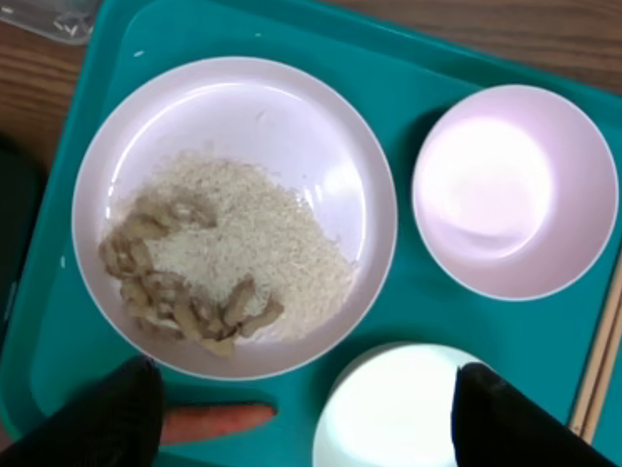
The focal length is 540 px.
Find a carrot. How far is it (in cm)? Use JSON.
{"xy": [195, 424], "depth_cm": 31.2}
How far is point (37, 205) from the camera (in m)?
0.32
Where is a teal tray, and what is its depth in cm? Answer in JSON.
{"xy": [184, 14], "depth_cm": 32.8}
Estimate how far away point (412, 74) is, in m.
0.34
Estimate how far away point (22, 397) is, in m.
0.31
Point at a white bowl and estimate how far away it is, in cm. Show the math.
Pixel: (244, 109)
Opposite edges: (72, 218), (396, 218)
Apparent size = 396 - 72 = 324 px
Real size ≈ 18.6 cm
Depth = focal length · real size / apparent size = 540 · 18.6 / 324 = 31.0 cm
